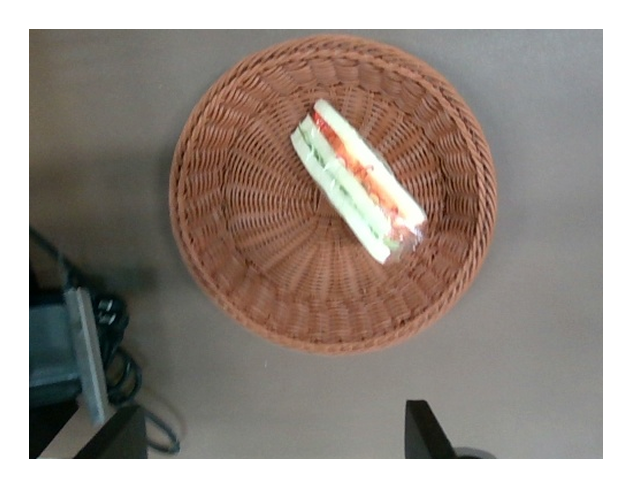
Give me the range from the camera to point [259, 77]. 378 millimeters
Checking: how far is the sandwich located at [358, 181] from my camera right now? 349 millimeters
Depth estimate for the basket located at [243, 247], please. 463 millimeters
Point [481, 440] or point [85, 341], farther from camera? point [481, 440]
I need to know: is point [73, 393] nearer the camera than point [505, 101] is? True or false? false
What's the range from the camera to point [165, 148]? 448 millimeters
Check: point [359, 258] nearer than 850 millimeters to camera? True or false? true
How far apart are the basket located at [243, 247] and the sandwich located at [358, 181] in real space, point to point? 165 millimeters
